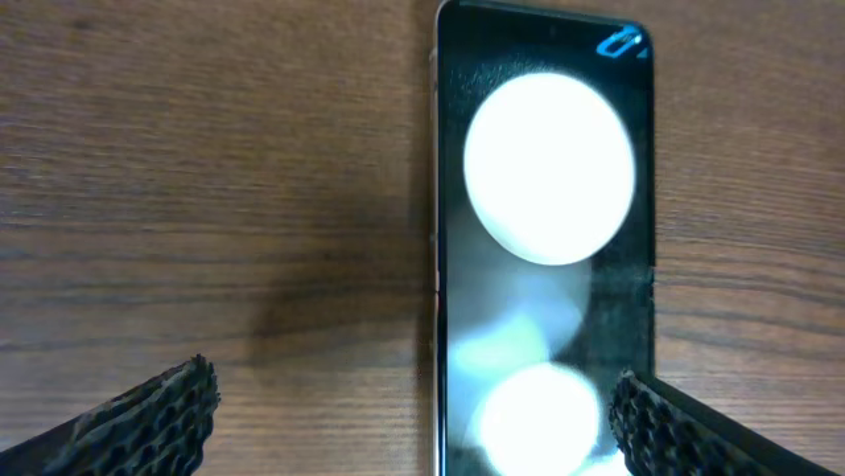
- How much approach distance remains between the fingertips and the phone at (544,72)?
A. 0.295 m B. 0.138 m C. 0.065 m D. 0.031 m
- C. 0.065 m
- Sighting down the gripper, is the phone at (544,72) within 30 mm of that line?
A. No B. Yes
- A. No
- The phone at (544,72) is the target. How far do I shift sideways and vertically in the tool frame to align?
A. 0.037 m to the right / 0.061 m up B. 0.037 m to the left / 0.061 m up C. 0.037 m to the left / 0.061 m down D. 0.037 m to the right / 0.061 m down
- A. 0.037 m to the right / 0.061 m up
